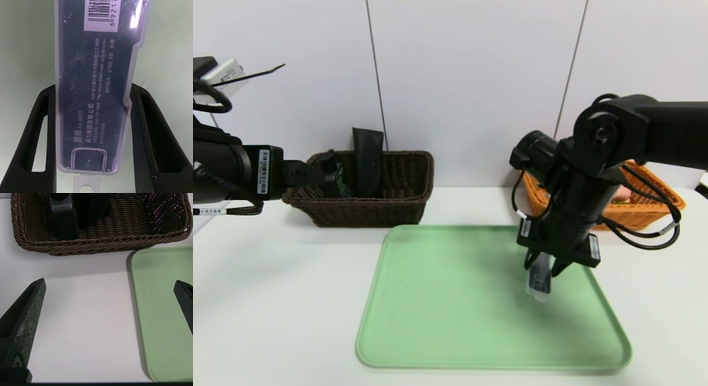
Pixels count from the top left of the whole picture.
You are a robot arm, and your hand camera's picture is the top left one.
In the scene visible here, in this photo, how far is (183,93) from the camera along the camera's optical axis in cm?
15.8

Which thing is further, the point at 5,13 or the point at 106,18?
the point at 5,13

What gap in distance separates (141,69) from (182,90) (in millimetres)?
30

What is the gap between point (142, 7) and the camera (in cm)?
9.5

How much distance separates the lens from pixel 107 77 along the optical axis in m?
0.11

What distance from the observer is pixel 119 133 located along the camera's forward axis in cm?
12.2

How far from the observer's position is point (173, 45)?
142 mm

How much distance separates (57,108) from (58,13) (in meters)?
0.04

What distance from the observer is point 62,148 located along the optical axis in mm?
127

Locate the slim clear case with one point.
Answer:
(94,80)

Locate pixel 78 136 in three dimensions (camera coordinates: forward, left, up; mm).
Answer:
(122, 9, -20)

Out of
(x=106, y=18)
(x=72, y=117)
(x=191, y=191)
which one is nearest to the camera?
(x=191, y=191)

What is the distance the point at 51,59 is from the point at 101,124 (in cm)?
5.2

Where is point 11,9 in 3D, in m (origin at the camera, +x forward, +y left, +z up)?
(0.131, 0.046, 0.047)

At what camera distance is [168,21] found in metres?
0.14

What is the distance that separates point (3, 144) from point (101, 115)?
4.11 inches

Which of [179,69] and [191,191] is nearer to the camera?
[191,191]

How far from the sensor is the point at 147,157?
82mm
